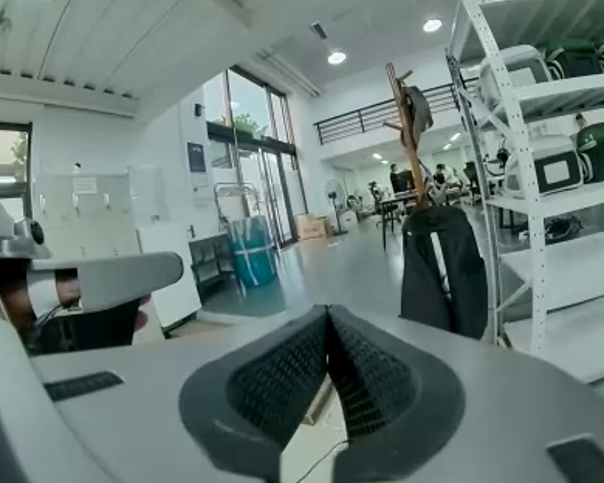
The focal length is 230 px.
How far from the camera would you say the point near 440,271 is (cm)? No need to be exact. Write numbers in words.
seventy-eight centimetres
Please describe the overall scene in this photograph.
The photograph shows a bright, high-ceilinged indoor workspace with white walls, tall windows and a smooth grey floor. A dark gripper occupies the foreground, while a white shelving unit and a wooden coat stand are on the right. Desks and people are visible in the background beneath a railed upper level.
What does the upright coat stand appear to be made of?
The coat stand appears to be made of wood.
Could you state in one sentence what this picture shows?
The picture shows a wide-angle view past a gripper's dark, textured jaws into a spacious room with shelves, tall windows and a work area at the back.
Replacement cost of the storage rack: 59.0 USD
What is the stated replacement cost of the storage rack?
The stated replacement cost of the storage rack is 59.0 USD.
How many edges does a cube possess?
A cube possesses twelve edges.
